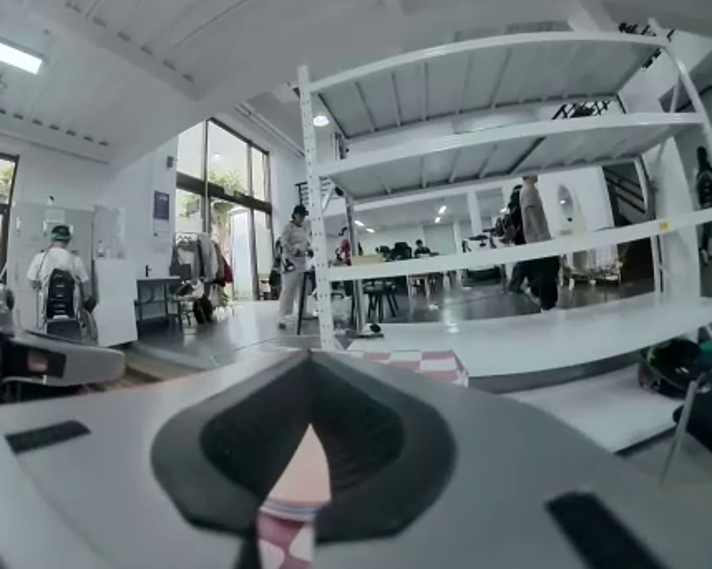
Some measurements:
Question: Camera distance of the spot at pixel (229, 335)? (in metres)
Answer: 2.88 meters

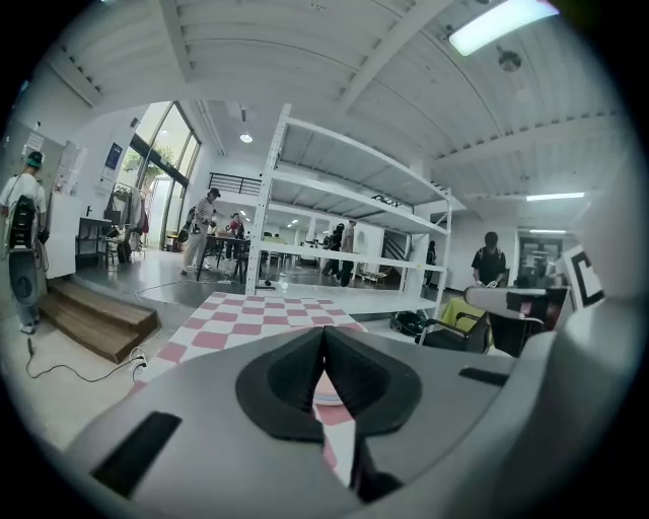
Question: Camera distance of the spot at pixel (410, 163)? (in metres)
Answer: 2.07 meters

